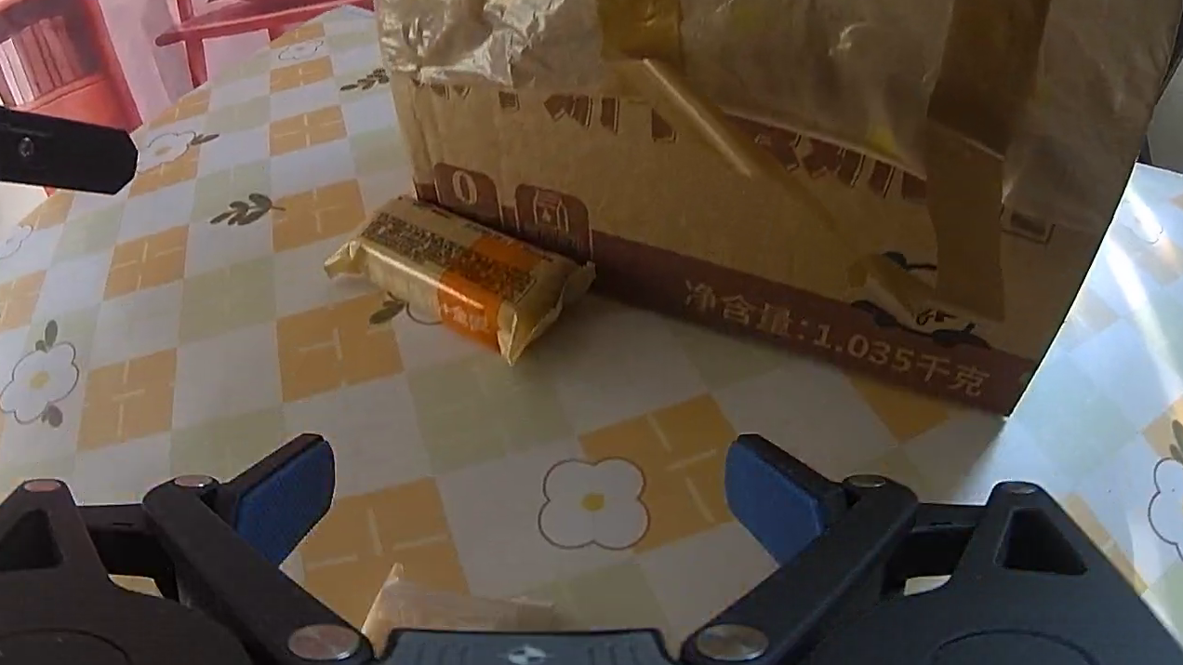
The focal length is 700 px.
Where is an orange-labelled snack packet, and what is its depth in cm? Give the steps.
Position in the image: (492, 285)
Edges: (437, 316), (480, 226)
Apparent size = √((480 - 437)² + (316 - 226)²) = 100 px
True size ≈ 4.4 cm
Distance from the camera = focal length · true size / apparent size = 700 · 4.4 / 100 = 30.8 cm
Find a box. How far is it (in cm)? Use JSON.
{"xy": [802, 33], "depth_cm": 18.6}
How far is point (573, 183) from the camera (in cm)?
27.5
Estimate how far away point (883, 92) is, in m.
0.18
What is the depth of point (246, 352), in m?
0.31
